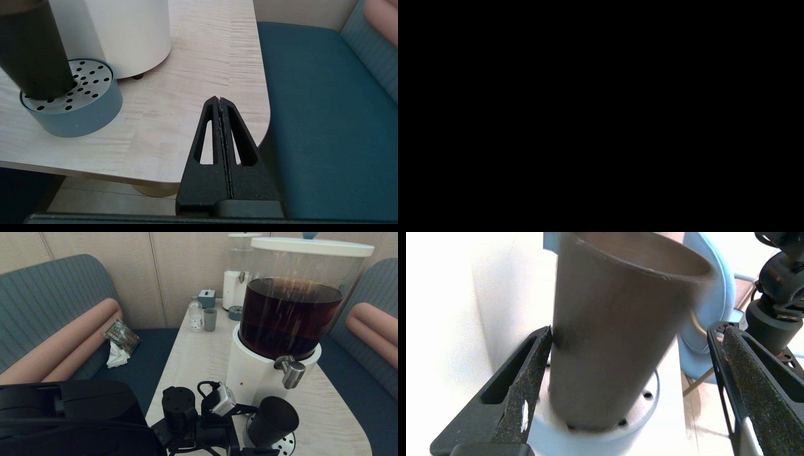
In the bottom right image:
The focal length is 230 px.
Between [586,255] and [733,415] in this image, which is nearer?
[586,255]

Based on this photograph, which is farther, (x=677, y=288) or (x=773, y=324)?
(x=773, y=324)

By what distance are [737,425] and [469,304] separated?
350 mm

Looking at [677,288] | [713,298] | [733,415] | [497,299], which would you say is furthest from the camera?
[713,298]

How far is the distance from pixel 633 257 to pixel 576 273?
0.059 metres

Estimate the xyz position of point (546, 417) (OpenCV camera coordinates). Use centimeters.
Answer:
(-4.1, 5.2, 16.7)

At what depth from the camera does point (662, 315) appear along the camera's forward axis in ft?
0.336

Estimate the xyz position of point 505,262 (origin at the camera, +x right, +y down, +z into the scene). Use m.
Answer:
(-0.061, -0.050, 0.144)

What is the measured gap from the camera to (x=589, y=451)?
0.168 metres

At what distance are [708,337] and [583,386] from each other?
39.3cm

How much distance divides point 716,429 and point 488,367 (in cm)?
120.5

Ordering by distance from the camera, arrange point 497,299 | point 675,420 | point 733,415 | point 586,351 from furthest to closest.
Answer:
point 733,415 → point 675,420 → point 497,299 → point 586,351

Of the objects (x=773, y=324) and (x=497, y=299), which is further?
(x=773, y=324)

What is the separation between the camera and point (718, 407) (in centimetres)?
120.7

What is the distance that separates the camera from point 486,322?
14.6 cm

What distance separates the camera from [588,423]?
0.159 m

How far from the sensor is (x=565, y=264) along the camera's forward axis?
10.6 cm

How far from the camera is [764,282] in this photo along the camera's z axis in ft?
1.150

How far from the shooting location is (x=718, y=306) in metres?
0.639

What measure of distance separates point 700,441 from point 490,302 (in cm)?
114.4

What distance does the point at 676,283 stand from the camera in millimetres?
92

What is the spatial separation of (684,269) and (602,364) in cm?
7.3

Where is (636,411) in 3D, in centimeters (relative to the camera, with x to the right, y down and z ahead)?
(2.4, 5.2, 17.9)
